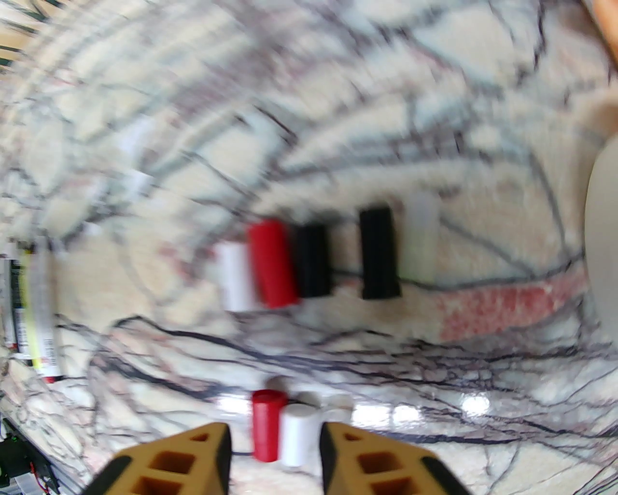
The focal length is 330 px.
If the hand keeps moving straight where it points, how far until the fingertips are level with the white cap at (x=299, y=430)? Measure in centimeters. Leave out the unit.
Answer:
2.3
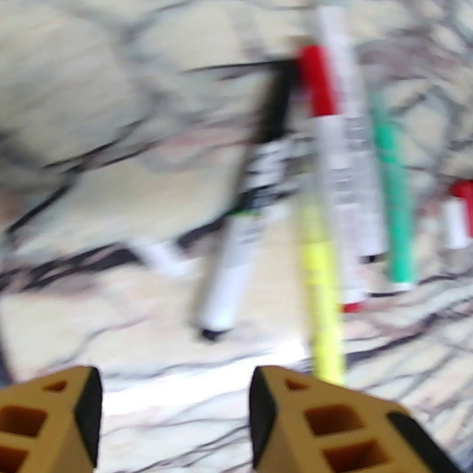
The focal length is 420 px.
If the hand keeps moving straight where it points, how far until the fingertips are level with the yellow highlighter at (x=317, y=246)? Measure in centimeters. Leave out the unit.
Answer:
9.7
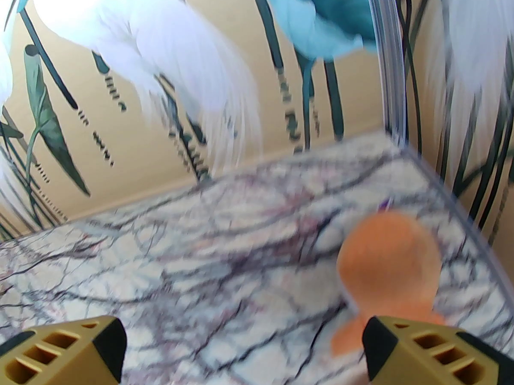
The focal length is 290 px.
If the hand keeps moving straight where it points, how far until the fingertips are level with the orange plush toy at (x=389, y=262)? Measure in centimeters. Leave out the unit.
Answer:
10.3
